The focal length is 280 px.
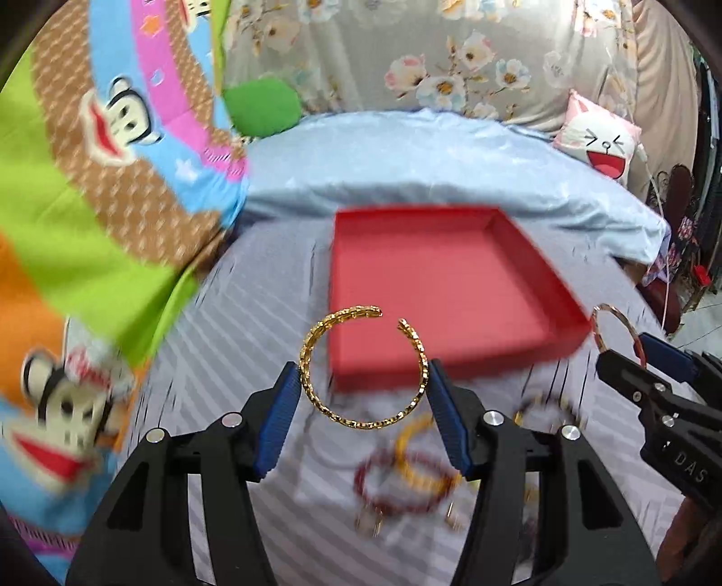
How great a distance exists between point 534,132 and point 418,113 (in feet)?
1.789

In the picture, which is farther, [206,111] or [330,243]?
[206,111]

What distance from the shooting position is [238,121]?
2.592 feet

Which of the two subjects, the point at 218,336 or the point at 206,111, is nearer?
the point at 218,336

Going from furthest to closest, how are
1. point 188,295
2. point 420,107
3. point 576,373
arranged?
point 420,107 > point 188,295 > point 576,373

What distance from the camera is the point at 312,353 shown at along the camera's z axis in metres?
0.257

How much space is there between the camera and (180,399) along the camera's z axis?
214 millimetres

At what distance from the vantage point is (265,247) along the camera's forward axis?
39.5 cm

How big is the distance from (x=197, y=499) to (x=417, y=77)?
1.357 metres

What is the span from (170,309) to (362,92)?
1122 millimetres

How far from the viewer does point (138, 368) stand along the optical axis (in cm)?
27.0

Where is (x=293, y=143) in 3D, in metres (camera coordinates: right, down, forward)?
(-0.207, -0.459, 0.743)

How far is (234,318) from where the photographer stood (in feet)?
0.957

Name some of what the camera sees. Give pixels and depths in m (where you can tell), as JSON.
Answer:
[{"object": "light blue quilt", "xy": [405, 157], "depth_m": 0.581}, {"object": "cartoon monkey blanket", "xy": [90, 180]}, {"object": "cat-face pillow", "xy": [599, 140]}, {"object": "red box", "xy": [433, 280], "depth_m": 0.322}, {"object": "green cushion", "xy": [261, 105], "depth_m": 0.828}, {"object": "gold open cuff bangle", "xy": [312, 340]}]

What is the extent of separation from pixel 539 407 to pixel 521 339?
0.077m

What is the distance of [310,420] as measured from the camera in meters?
0.208

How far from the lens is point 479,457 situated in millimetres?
62

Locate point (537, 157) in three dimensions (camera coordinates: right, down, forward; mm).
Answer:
(565, -433, 680)
